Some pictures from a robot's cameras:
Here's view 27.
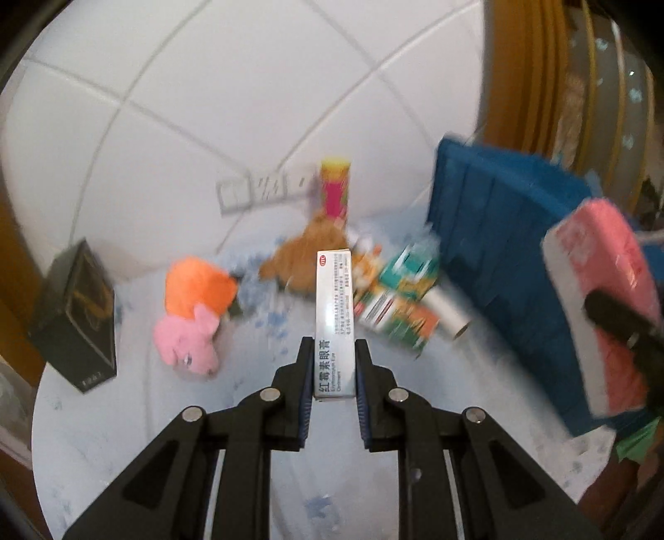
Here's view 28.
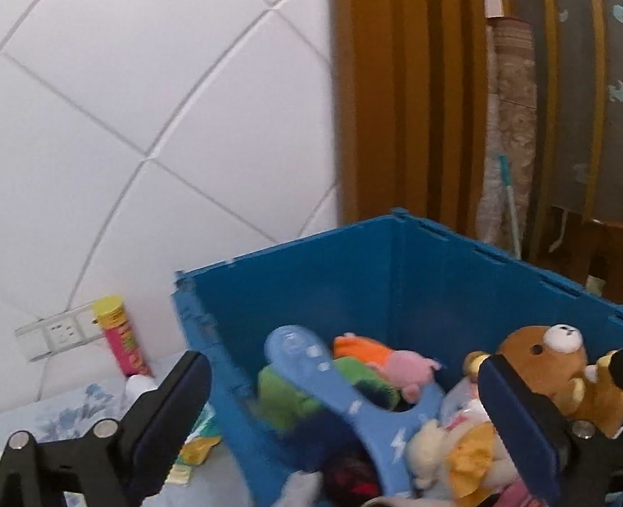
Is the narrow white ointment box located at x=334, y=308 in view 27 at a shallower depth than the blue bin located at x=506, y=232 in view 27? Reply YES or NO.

YES

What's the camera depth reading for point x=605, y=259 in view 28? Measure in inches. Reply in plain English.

I'd estimate 32.6 in.

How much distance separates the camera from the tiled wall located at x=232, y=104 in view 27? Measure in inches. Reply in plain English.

The depth is 16.4 in.

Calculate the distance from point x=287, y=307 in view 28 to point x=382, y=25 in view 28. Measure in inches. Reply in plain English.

I'd say 24.8 in.

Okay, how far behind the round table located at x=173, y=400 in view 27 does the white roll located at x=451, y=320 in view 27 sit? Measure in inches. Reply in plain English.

3.4 in, approximately.

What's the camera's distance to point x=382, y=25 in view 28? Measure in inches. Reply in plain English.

Maybe 25.4 in.

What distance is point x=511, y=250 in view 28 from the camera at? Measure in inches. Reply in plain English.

It's about 44.5 in away.

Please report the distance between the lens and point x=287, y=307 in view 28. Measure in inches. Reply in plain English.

The camera is 21.9 in from point x=287, y=307 in view 28.

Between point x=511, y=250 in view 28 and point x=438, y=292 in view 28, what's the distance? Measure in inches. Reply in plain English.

Somewhere around 31.0 in.

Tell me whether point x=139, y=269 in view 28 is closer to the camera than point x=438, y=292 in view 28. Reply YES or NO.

NO

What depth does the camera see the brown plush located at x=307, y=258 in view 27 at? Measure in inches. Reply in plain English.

I'd say 17.0 in.

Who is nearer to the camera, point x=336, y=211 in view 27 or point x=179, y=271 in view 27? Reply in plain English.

Closer: point x=179, y=271 in view 27

